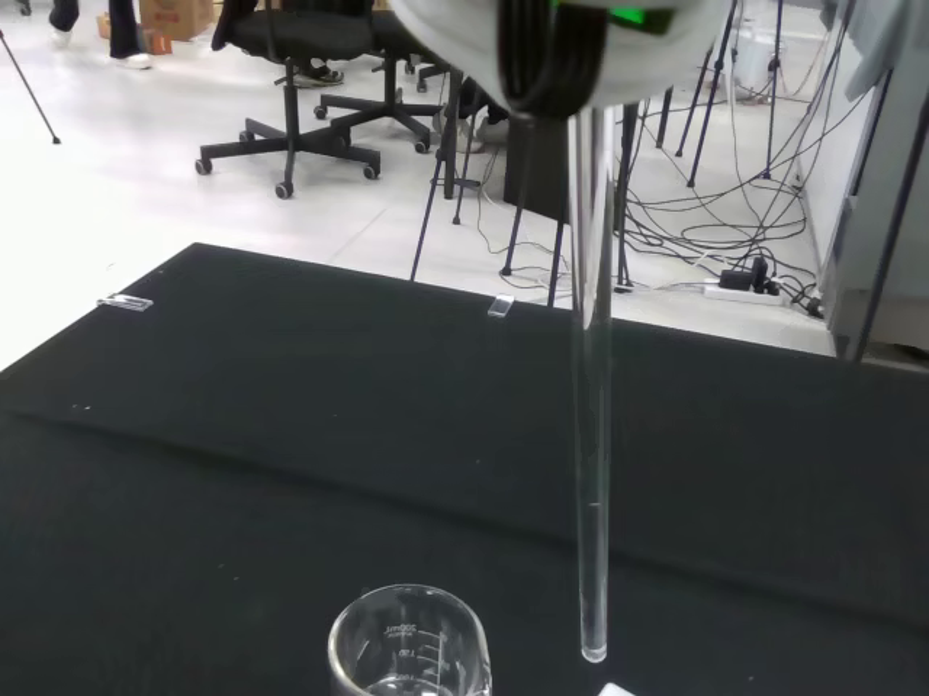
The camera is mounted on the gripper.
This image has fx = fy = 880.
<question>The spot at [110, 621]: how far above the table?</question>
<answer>0.000 m.</answer>
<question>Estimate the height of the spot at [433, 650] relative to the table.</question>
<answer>0.061 m.</answer>
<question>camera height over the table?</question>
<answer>0.391 m.</answer>
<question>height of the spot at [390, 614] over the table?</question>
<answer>0.081 m.</answer>
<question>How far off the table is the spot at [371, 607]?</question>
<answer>0.089 m.</answer>
